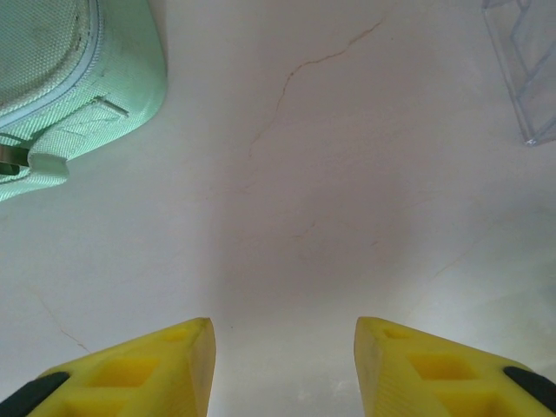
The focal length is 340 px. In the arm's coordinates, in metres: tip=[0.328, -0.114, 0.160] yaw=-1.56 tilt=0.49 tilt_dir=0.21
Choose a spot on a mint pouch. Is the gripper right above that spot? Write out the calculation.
Mint pouch: pixel (61, 61)
Spot straight below the gripper: (304, 264)
Gap right in the image ≈ -0.109 m
Gap up in the image ≈ 0.107 m
Image right, in the arm's axes = (cos(yaw), sin(yaw)) = (cos(-1.56), sin(-1.56)) = (0.011, -1.000)
Image up, in the arm's axes = (-sin(yaw), cos(yaw)) = (1.000, 0.011)
Move = gap right × image right + gap up × image up = -0.109 × (0.011, -1.000) + 0.107 × (1.000, 0.011) = (0.106, 0.110) m
Goal = tip + move = (0.328, -0.114) + (0.106, 0.110) = (0.434, -0.004) m
Length of the move = √(0.106² + 0.110²) = 0.153 m
Lined up (within 0.02 m)? 0.153 ≥ 0.02, so no
